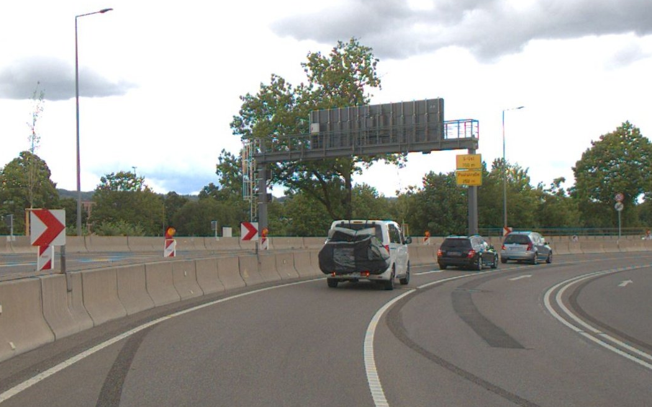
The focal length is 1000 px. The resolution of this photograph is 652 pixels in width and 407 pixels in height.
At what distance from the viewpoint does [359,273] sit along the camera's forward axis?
26.4 metres

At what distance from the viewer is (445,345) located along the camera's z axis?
14626 millimetres

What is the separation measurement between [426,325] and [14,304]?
8306mm

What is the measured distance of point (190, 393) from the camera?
31.1ft

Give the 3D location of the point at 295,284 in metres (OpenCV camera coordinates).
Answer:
(-0.90, 2.22, 28.89)

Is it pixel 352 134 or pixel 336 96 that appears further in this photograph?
pixel 336 96

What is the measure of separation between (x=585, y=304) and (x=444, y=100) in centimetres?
3470

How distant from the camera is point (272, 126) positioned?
2990 inches

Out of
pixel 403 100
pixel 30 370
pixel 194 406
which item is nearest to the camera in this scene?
pixel 194 406

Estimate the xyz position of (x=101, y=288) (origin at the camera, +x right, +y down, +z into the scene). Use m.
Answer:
(-3.62, 1.31, 15.92)

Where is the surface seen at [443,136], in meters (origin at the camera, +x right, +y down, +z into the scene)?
(6.72, -3.68, 58.83)

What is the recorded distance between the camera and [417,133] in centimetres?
5955

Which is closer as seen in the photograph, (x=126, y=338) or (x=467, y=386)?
(x=467, y=386)

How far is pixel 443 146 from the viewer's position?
186 ft

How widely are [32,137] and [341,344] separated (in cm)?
3602

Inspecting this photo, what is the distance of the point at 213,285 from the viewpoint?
78.7ft

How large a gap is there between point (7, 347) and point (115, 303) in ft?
18.0

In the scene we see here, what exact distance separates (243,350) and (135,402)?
446 centimetres

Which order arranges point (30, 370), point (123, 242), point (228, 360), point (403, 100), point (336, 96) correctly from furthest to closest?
1. point (336, 96)
2. point (403, 100)
3. point (123, 242)
4. point (228, 360)
5. point (30, 370)

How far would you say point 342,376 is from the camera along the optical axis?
1100 centimetres

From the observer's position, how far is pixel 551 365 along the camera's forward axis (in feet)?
43.1

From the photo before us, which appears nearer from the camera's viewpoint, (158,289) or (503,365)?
(503,365)

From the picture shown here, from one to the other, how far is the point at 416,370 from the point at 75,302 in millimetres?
5452
